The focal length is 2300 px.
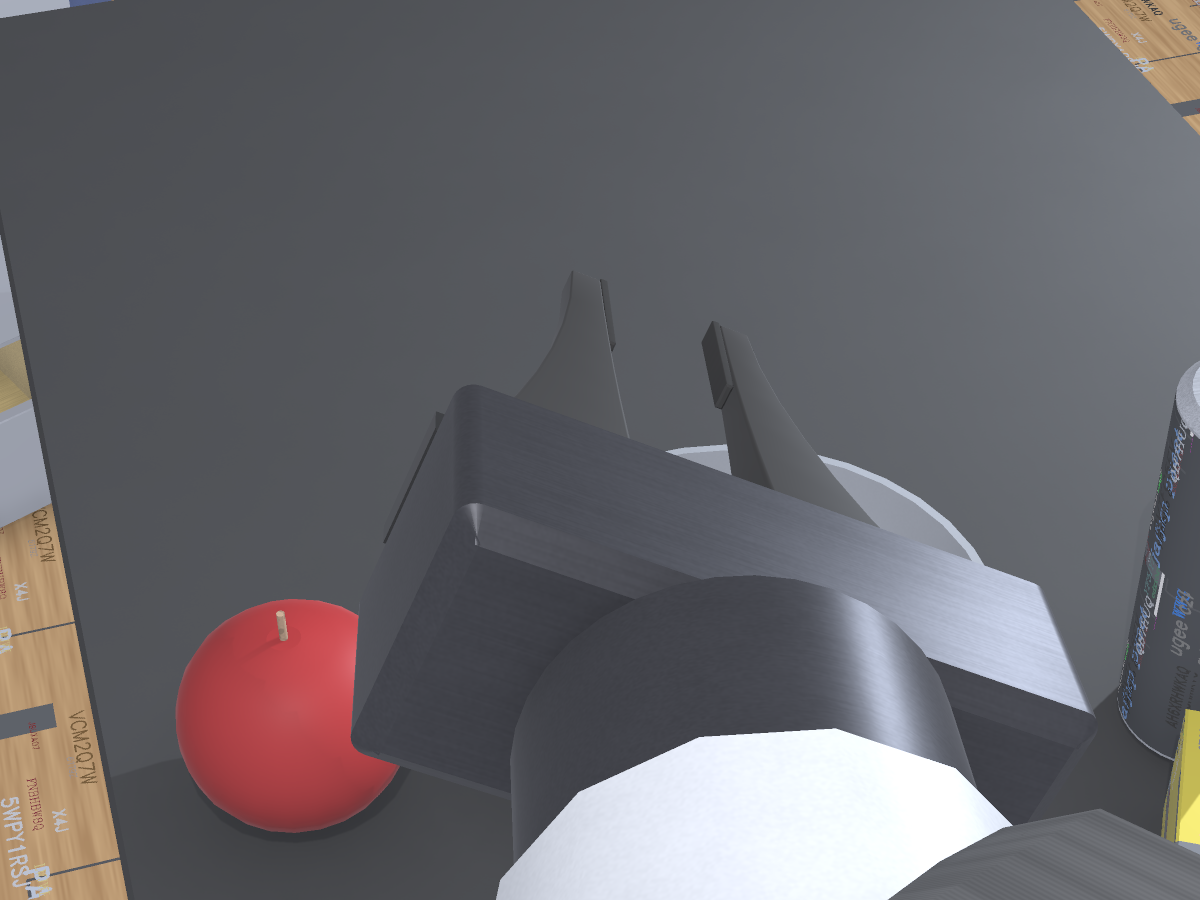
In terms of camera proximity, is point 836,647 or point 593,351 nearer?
point 836,647

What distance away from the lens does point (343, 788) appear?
680 mm

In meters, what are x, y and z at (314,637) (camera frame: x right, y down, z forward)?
(-0.085, 0.056, 0.684)

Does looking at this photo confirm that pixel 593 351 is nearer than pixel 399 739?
No

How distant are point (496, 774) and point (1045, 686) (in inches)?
3.07

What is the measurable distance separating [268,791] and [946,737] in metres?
0.416

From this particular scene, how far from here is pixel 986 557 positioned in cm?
80.3

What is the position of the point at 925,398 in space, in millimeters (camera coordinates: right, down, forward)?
(123, -19, 870)

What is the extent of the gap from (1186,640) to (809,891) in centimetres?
48.0

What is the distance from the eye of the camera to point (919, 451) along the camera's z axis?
846 mm

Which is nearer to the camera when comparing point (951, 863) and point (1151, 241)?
point (951, 863)

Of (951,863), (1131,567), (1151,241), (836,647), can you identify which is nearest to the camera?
(951,863)

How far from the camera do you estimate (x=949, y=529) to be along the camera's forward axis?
0.751 m

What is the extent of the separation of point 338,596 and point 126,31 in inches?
16.01

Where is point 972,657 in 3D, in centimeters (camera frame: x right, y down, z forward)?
(5.2, 2.9, 32.1)

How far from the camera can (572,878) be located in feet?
0.837

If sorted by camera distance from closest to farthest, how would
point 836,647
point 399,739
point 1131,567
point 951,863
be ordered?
point 951,863, point 836,647, point 399,739, point 1131,567

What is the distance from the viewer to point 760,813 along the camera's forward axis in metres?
0.250

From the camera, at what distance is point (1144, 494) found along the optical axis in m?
0.827

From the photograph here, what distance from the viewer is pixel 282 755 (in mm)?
670

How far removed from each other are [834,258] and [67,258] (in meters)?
0.315

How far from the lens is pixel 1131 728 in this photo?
733 millimetres
